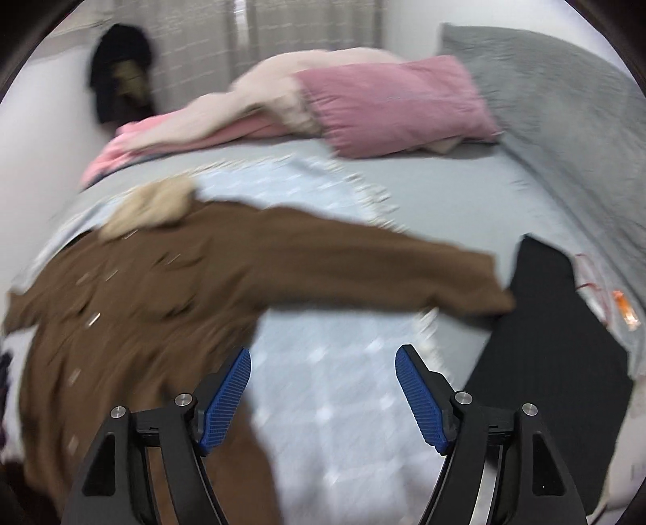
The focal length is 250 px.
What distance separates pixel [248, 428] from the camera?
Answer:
Approximately 23.3 centimeters
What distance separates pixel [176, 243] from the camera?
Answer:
Approximately 38.3 centimeters
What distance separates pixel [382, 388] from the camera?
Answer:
Approximately 26.3 centimeters
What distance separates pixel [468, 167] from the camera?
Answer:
Approximately 61.2 centimeters
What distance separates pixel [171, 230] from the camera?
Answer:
Approximately 40.7 centimeters
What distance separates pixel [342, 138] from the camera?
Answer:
Approximately 57.9 centimeters
